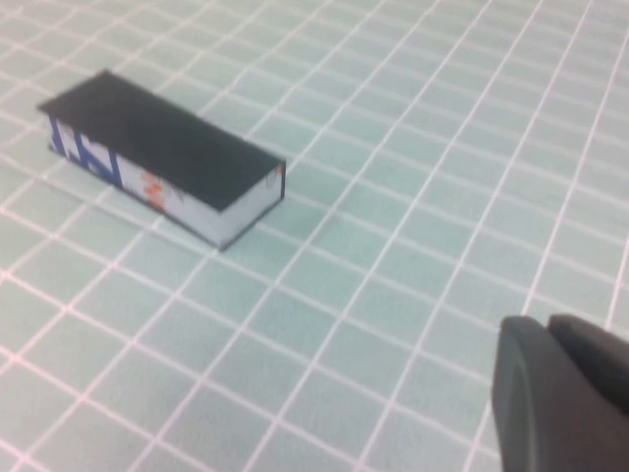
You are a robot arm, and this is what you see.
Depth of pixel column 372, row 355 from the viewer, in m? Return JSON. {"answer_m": 0.360}
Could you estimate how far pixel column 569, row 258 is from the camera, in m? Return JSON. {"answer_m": 0.426}
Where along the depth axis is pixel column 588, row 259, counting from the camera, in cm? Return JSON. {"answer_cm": 42.7}
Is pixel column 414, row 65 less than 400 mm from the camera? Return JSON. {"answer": false}
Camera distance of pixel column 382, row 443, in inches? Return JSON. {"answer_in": 12.7}
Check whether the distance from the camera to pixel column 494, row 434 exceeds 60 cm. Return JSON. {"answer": false}
